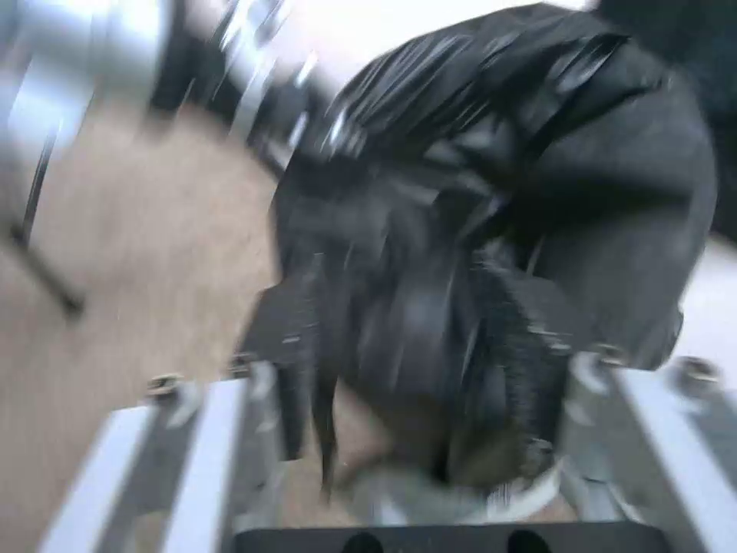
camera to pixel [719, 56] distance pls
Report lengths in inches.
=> 15.0
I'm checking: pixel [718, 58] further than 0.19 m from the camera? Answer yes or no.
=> Yes
